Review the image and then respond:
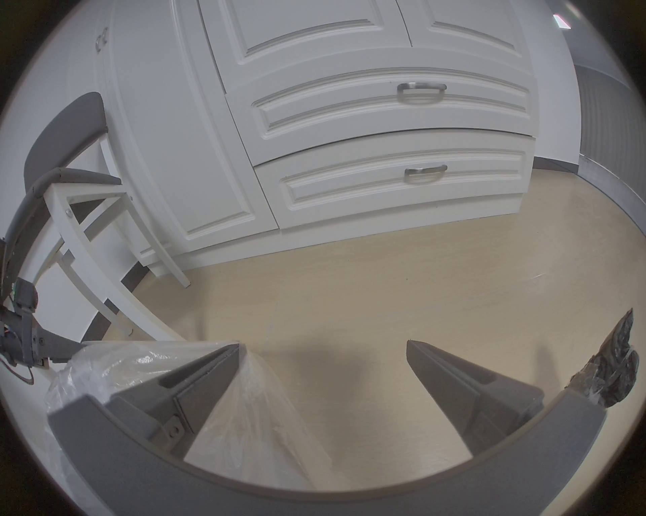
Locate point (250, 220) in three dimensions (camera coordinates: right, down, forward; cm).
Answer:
(-20.5, -10.9, 46.7)

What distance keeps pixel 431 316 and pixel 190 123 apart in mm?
666

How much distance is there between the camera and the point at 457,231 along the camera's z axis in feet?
1.352

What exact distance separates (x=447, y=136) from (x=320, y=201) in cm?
34.7

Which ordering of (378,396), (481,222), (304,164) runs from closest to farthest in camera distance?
1. (378,396)
2. (304,164)
3. (481,222)

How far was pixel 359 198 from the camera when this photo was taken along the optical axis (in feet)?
1.358

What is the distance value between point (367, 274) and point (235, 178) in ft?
1.313

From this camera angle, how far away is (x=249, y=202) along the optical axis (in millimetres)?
431

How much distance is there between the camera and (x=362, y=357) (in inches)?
9.97

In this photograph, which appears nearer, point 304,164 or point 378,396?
point 378,396

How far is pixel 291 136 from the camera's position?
1.062 feet

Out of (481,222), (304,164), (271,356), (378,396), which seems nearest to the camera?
(378,396)

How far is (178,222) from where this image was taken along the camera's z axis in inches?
18.52

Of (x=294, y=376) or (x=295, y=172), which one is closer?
(x=294, y=376)

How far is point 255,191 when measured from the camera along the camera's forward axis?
1.351 ft

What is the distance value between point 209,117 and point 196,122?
0.040 m

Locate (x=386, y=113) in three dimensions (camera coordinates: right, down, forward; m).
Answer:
(0.129, -0.296, 0.281)

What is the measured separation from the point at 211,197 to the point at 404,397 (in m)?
0.605

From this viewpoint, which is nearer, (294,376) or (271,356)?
(294,376)

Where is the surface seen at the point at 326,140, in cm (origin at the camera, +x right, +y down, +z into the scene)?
(0.7, -25.0, 32.8)

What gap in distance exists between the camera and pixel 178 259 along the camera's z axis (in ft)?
1.964

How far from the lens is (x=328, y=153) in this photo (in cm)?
34.9

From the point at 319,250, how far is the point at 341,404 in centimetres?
37.9
